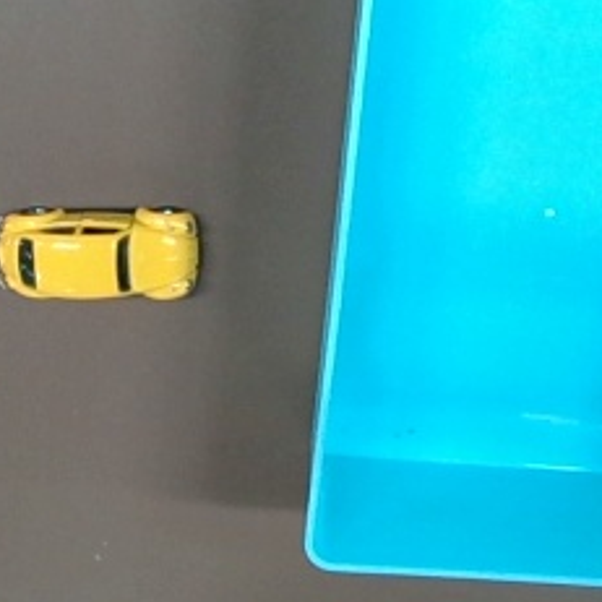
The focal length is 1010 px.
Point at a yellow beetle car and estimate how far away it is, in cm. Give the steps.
Location: (92, 259)
Edges: (95, 209), (95, 301)
Size in pixels = 301 − 209 = 92 px
Actual size ≈ 4.8 cm
Distance = focal length × actual size / size in pixels = 1010 × 4.8 / 92 = 52.7 cm
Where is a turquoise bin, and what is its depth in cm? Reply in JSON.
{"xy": [545, 519], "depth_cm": 52.5}
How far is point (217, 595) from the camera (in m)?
0.613
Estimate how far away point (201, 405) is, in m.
0.576
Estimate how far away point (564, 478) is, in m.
0.569
